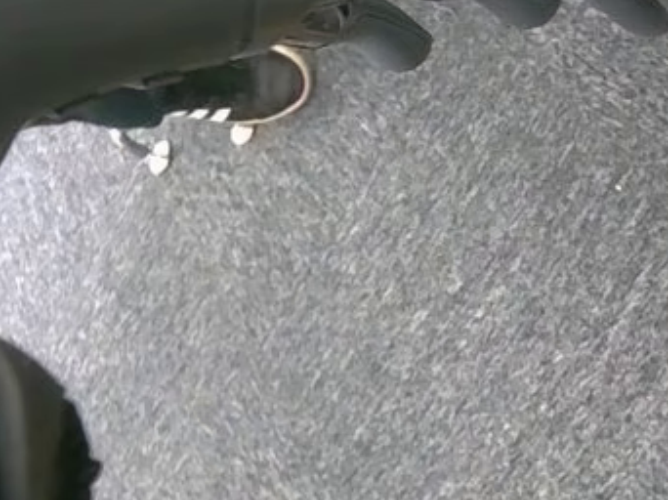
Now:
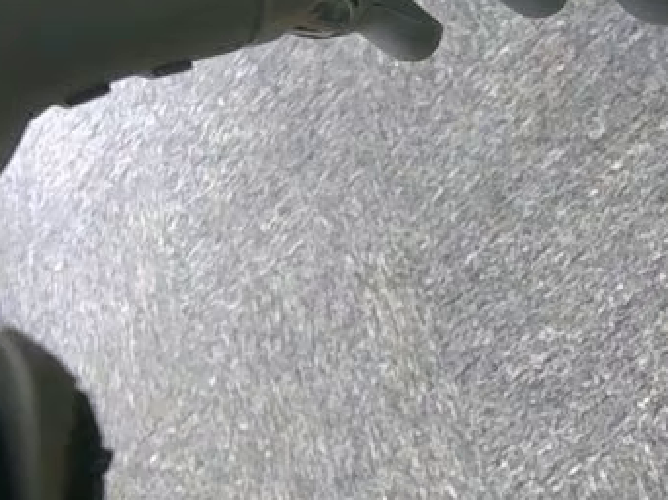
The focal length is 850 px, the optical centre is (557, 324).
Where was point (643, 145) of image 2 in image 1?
[499, 290]
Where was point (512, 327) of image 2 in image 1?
[412, 490]
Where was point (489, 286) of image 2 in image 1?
[382, 455]
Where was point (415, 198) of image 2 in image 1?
[294, 387]
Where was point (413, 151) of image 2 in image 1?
[284, 342]
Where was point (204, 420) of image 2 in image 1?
out of view
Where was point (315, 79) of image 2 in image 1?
[176, 293]
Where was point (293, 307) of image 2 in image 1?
out of view
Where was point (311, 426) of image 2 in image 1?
out of view
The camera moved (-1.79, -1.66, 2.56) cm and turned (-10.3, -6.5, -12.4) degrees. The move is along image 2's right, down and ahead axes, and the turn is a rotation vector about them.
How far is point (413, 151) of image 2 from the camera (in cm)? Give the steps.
Match in image 1: (284, 342)
Lens distortion: small
With the camera's turn undone = (284, 342) rotated by (10.3, 6.5, 12.4) degrees = (402, 142)
Parallax in x = 402 - 413 = -11 px
Pixels from centre = 402 - 557 = -155 px
Depth = (focal length · move right - pixels from centre · move ahead) / parallax = (850 · (-1.79) - (-155) · 2.56) / (-11) = (-1521.5 - (-396.8)) / (-11) = -1124.7 / (-11) = 102.2 cm
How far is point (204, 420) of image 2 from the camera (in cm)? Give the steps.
Match in image 1: out of view, so can't triangulate
Depth ≈ 134.2 cm
